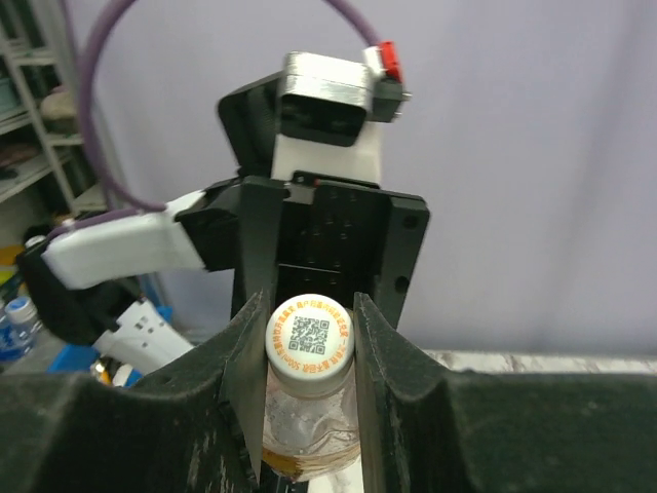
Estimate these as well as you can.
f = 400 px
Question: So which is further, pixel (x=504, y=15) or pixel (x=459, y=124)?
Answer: pixel (x=459, y=124)

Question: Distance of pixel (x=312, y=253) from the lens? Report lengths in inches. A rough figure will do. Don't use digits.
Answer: nine inches

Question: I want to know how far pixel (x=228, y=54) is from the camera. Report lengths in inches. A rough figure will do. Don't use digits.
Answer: twenty-two inches

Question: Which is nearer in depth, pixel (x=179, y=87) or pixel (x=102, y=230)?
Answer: pixel (x=102, y=230)

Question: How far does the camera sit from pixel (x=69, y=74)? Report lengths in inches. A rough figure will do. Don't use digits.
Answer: twenty-two inches

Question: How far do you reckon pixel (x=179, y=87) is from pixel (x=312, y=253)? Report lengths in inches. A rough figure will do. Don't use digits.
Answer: nineteen inches

